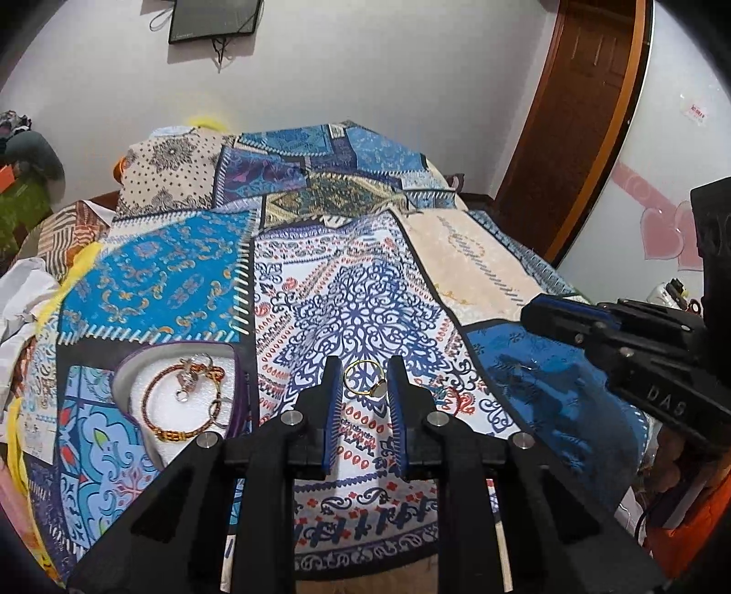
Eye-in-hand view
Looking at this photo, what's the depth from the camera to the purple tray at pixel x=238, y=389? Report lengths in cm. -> It's about 15.4 centimetres away.
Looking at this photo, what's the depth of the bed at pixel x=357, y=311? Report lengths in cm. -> It's about 20.2 centimetres away.
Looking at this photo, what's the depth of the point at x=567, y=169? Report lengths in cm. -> It's about 131.0 centimetres away.
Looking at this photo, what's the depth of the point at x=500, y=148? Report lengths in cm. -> It's about 179.9 centimetres away.
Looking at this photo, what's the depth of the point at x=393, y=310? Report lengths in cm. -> It's about 20.5 centimetres away.
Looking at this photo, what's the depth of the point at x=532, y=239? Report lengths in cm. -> It's about 170.9 centimetres away.
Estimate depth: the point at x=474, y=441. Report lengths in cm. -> 6.7 centimetres.
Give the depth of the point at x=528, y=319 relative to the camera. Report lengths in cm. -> Depth: 14.3 centimetres.
